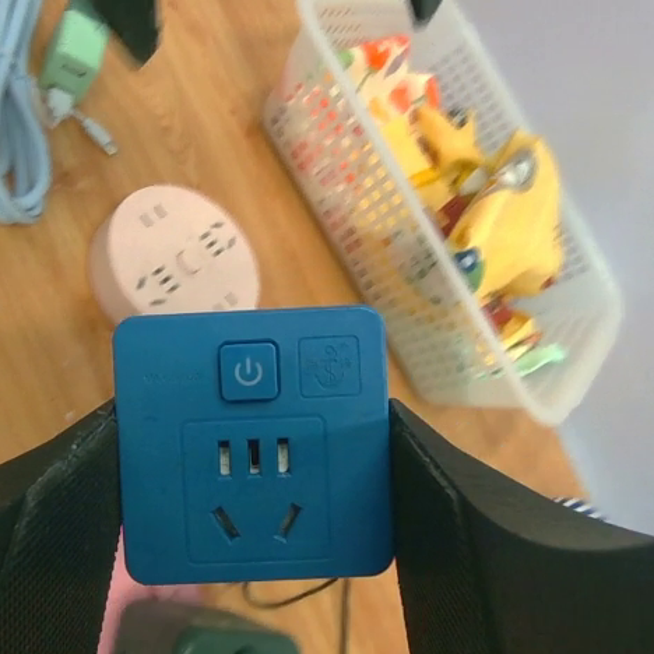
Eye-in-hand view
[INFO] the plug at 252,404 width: 56 millimetres
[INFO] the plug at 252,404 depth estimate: 126 millimetres
